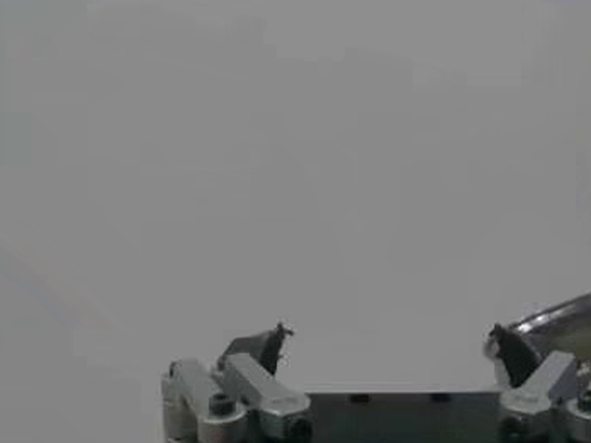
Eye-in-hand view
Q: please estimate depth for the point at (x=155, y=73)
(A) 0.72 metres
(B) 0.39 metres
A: (A)
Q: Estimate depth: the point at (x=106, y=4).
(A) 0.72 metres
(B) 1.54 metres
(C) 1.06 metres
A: (A)
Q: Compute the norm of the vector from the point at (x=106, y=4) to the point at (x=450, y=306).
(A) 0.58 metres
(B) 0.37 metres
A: (A)
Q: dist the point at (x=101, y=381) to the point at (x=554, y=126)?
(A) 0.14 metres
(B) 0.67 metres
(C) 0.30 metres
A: (B)
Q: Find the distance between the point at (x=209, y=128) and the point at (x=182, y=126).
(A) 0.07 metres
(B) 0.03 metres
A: (B)
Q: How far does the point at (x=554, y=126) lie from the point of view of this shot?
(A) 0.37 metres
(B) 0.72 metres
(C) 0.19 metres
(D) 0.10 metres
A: (B)
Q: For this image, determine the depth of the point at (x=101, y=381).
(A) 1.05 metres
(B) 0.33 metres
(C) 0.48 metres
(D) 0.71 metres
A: (D)
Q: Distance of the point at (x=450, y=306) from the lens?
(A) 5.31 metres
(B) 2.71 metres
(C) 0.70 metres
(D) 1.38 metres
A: (C)
